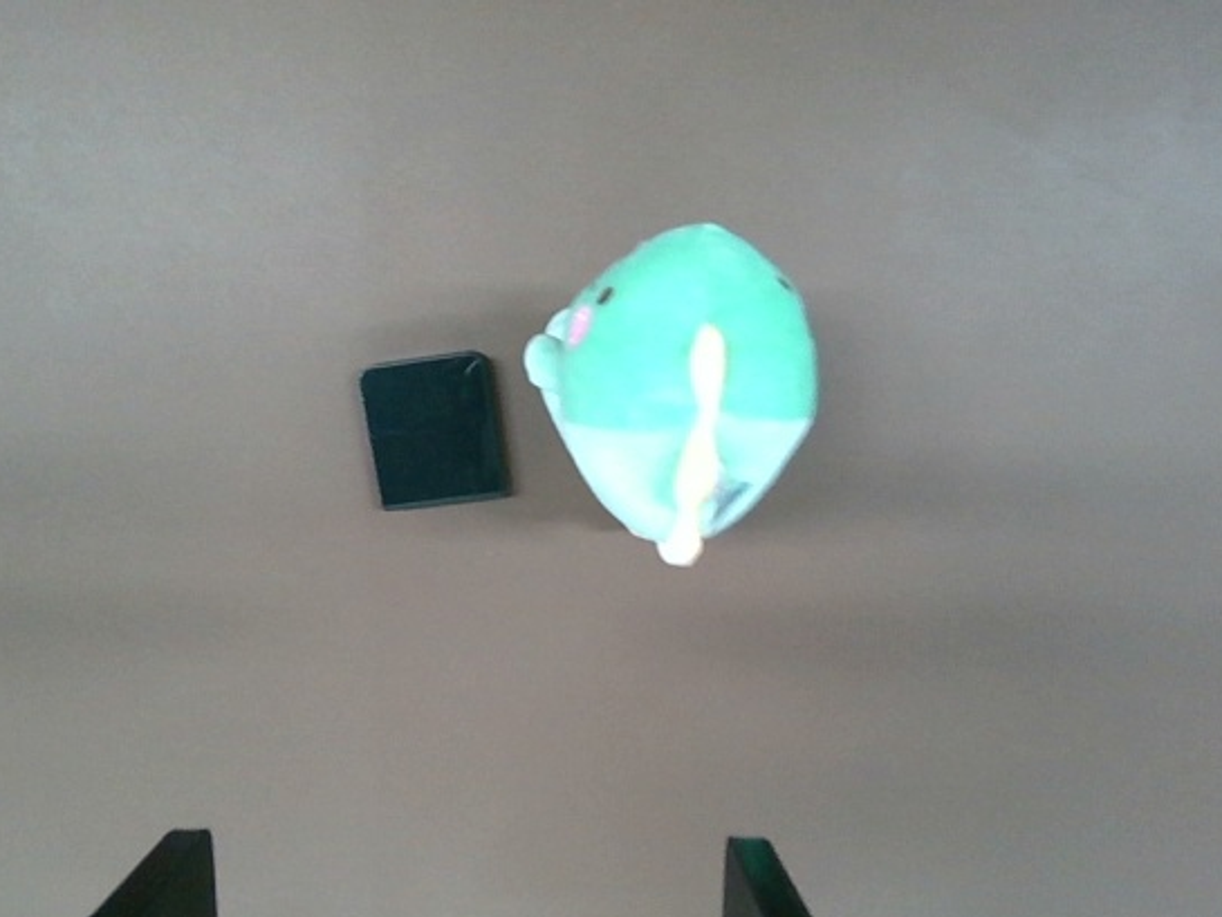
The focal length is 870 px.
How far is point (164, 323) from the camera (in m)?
0.495
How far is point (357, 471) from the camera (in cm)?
51.6
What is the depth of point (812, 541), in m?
0.516
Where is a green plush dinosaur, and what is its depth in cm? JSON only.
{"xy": [676, 375], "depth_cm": 31.6}
